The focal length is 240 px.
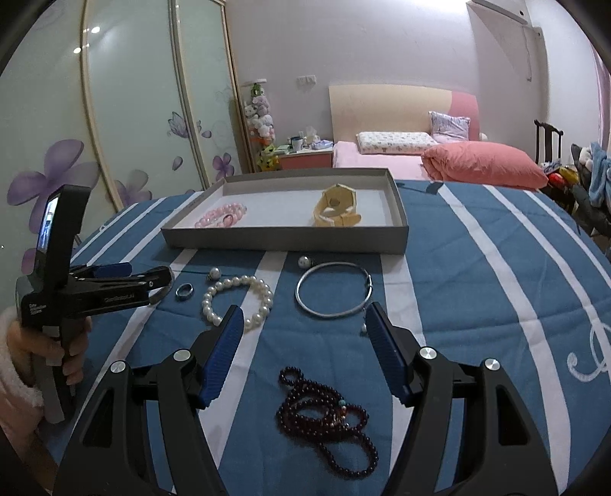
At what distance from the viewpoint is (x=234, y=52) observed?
163.5 centimetres

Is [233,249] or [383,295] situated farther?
[233,249]

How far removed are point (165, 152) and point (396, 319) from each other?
147.8cm

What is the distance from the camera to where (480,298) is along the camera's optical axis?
17.0 cm

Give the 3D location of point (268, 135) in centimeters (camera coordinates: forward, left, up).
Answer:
(195.5, 33.7, 102.1)

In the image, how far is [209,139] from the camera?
5.113 ft

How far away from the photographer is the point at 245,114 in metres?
1.92

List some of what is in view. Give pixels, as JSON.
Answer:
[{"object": "silver ring", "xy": [184, 292]}, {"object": "dark red bead necklace", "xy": [328, 416]}, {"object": "thin silver bangle", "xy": [334, 290]}]

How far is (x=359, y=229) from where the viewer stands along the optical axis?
0.23m

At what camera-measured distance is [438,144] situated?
1120 millimetres

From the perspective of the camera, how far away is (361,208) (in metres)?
0.34

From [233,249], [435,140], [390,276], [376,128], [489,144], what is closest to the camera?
[390,276]

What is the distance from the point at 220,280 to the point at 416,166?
149.5cm

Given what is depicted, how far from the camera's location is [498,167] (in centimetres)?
82.2

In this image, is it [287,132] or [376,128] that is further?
[287,132]

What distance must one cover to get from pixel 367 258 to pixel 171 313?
8.37 inches

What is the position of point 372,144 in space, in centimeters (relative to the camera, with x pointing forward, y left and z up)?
(160.4, -50.7, 77.6)

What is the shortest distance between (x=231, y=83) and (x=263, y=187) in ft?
6.80
